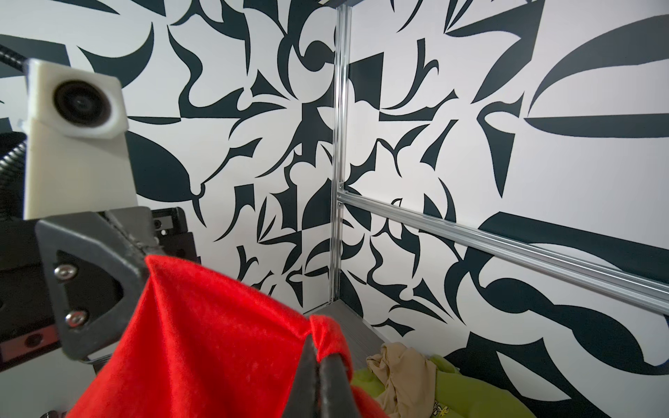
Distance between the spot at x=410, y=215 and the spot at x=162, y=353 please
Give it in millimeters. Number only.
613

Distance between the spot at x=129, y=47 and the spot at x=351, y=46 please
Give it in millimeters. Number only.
565

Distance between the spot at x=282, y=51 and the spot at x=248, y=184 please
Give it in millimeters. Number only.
363

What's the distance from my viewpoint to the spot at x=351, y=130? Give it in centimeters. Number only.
78.5

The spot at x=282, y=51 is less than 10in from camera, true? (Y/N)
N

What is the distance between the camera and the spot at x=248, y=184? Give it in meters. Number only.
0.690

